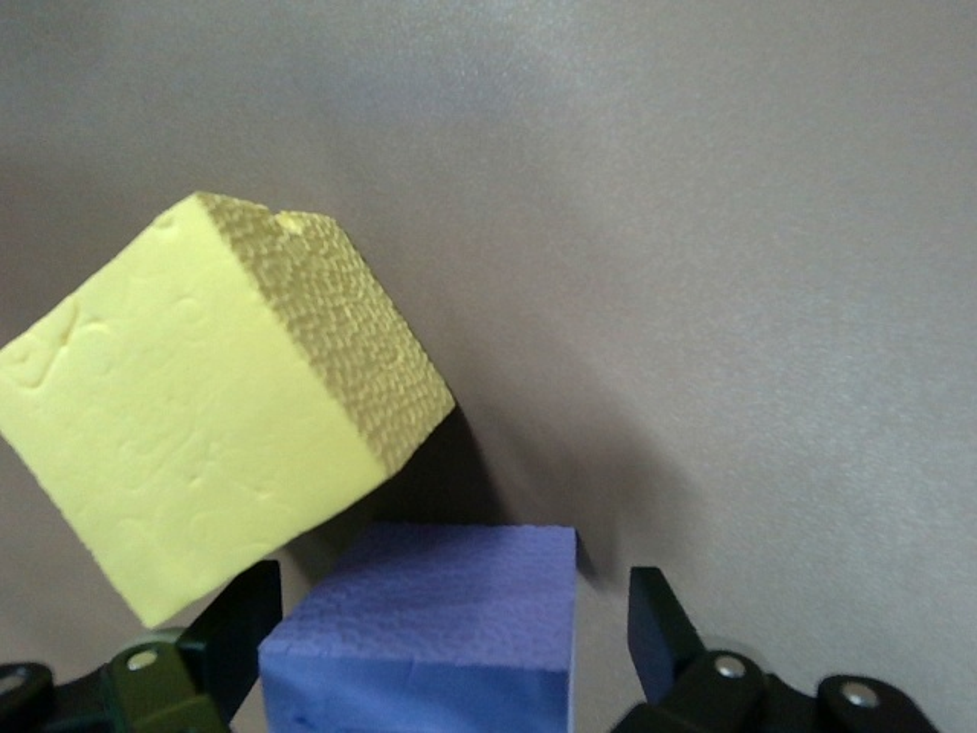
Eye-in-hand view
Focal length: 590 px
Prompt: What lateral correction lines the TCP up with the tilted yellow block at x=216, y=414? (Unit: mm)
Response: About 37 millimetres left, I think.

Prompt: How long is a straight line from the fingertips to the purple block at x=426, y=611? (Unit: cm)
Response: Something like 4.4 centimetres.

